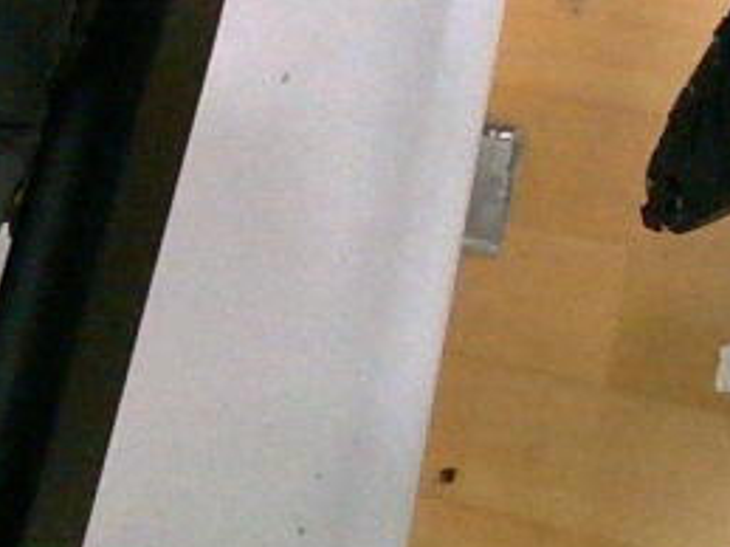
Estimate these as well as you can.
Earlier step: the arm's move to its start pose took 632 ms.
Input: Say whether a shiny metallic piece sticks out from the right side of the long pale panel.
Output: Yes, it does.
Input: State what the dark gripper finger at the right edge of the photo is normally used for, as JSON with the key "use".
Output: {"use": "grasping and holding objects"}
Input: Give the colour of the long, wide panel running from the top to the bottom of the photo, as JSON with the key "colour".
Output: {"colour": "white"}
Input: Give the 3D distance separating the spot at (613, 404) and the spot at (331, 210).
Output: Somewhere around 72.6 cm.
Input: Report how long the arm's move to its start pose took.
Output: 632 ms
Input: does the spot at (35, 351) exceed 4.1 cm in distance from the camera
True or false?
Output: True
